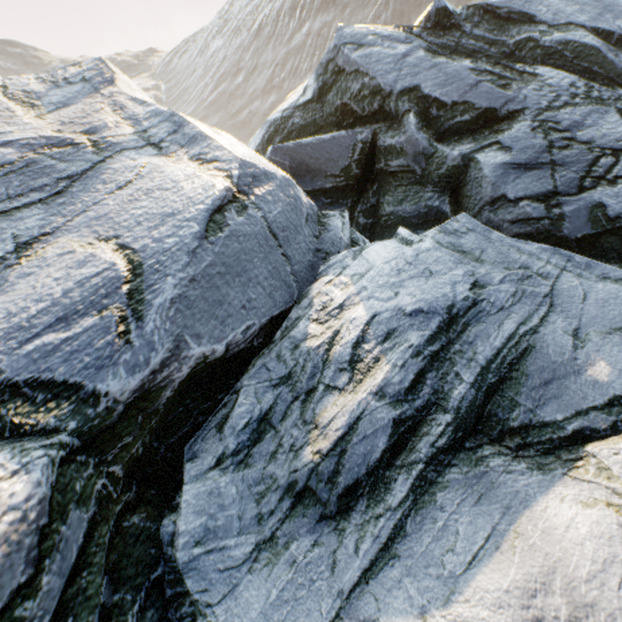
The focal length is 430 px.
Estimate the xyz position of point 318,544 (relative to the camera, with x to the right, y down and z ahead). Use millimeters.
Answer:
(93, 2315, 4291)

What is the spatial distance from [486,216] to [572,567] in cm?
675

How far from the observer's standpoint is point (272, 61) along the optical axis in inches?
3029

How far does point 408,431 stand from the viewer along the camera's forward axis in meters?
4.61

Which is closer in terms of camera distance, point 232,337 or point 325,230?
point 232,337

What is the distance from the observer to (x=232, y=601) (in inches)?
168

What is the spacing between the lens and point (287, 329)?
6440 mm

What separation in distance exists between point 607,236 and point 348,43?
26.7ft

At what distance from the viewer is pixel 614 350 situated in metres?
4.66

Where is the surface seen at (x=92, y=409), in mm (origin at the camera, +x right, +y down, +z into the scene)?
(-2090, 956, 4386)

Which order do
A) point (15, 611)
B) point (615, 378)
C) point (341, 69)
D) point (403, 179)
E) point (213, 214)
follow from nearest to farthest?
point (15, 611)
point (615, 378)
point (213, 214)
point (403, 179)
point (341, 69)

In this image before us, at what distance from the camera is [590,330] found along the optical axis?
4951 mm

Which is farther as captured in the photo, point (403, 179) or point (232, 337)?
point (403, 179)

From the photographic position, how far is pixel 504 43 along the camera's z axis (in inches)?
425

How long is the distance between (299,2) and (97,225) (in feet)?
294

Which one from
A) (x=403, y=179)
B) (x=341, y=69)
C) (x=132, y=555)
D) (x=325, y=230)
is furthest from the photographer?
(x=341, y=69)

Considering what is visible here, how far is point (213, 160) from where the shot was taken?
23.9ft

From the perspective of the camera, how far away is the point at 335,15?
7177cm

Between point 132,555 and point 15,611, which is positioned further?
point 132,555

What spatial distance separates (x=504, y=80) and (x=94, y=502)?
11075 millimetres

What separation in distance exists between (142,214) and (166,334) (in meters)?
2.46

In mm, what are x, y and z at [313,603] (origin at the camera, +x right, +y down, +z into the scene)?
(37, 2642, 3913)

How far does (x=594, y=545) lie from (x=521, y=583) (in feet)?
2.23
